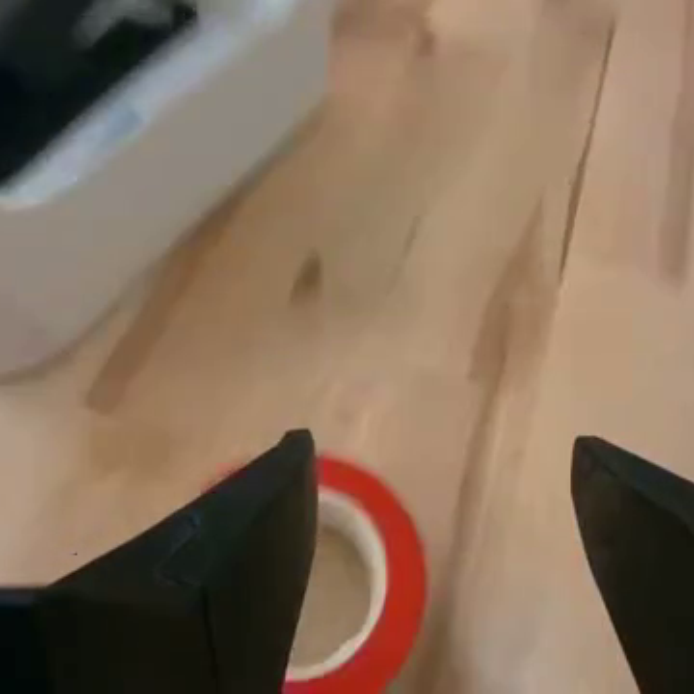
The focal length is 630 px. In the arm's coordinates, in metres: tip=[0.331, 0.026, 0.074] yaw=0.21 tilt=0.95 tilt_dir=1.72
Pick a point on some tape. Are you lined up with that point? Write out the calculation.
Tape: pixel (361, 511)
Spot straight below the gripper: (415, 550)
Error right in the picture ~ -0.013 m
Error up in the picture ~ 0.009 m
Picture right, in the arm's axes = (cos(yaw), sin(yaw)) = (cos(0.21), sin(0.21)) = (0.978, 0.208)
Picture up, in the arm's axes = (-sin(yaw), cos(yaw)) = (-0.208, 0.978)
Move = error right * picture right + error up * picture up = -0.013 * (0.978, 0.208) + 0.009 * (-0.208, 0.978) = (-0.015, 0.006) m
Target = tip + move = (0.331, 0.026) + (-0.015, 0.006) = (0.316, 0.032) m
Distance to move = sqrt((-0.015)**2 + 0.006**2) = 0.016 m
Lined up (within 0.02 m)? 0.016 < 0.02, so yes
